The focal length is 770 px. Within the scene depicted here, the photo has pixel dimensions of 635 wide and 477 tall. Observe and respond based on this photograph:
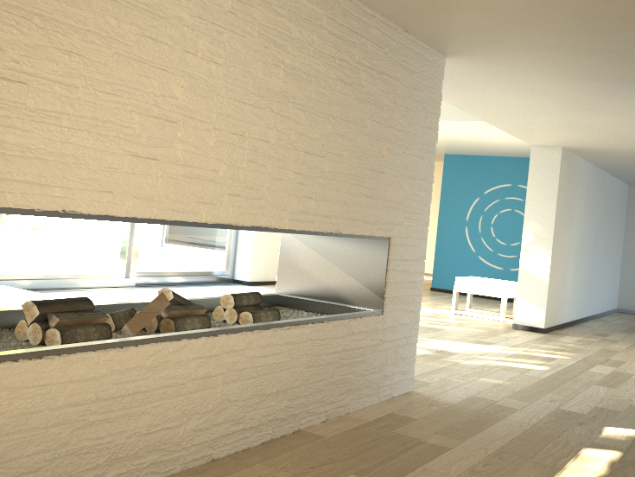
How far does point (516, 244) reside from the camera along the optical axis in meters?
11.7

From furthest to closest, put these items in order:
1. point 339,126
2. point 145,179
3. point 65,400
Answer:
point 339,126, point 145,179, point 65,400

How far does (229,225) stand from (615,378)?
3.97 meters

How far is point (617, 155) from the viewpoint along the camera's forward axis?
8.33m

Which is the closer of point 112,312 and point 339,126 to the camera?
point 112,312

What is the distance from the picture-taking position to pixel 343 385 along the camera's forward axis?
12.3 ft

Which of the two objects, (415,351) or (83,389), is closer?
(83,389)

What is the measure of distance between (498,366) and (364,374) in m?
2.11

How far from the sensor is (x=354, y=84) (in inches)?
139

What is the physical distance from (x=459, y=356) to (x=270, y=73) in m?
3.64

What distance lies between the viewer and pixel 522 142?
9920 mm

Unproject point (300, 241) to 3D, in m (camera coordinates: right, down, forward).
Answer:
(-0.10, 0.02, 4.33)

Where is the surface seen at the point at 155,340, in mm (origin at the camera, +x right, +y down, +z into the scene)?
(-538, 337, 2541)

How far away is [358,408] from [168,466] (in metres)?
1.44

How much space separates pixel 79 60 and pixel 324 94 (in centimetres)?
139

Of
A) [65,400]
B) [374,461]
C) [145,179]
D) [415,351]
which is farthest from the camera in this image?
[415,351]

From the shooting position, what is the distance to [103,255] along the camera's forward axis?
7938 millimetres

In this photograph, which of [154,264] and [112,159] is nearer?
[112,159]

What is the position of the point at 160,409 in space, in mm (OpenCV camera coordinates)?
(-530, 574, 2579)

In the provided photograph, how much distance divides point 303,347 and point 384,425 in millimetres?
619

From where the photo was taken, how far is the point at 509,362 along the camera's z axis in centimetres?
595

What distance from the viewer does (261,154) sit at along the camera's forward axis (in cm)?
294

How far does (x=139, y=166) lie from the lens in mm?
2372
